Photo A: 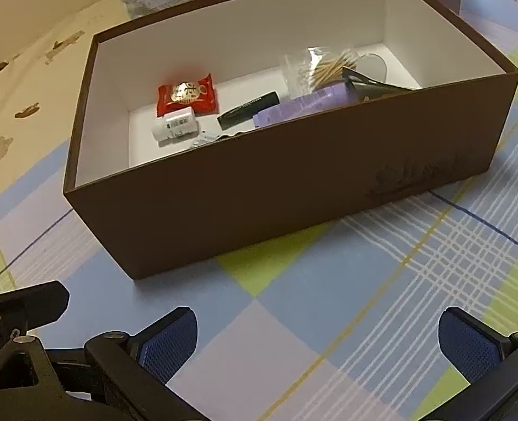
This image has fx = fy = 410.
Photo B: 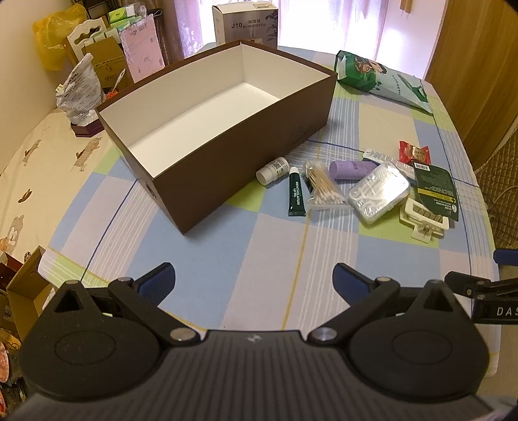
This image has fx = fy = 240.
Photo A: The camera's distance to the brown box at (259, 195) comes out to 29.9 cm.
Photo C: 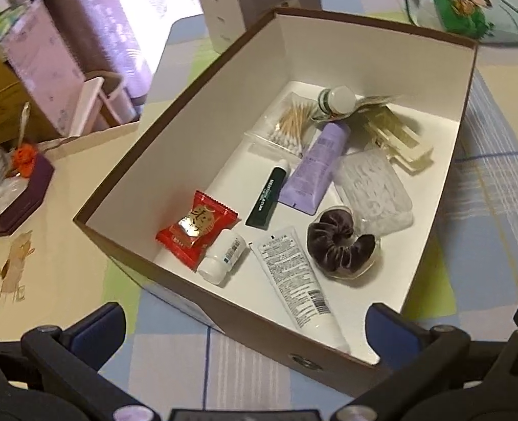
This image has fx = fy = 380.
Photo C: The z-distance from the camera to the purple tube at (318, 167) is 39.3 cm.
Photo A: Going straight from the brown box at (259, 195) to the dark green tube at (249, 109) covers 17.1 cm.
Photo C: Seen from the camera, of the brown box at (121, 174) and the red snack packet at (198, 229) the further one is the red snack packet.
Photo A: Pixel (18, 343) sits 8.4 cm from the camera.
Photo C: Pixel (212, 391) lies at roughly 29.3 cm from the camera.
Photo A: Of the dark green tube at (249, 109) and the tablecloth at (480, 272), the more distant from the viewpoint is the dark green tube.
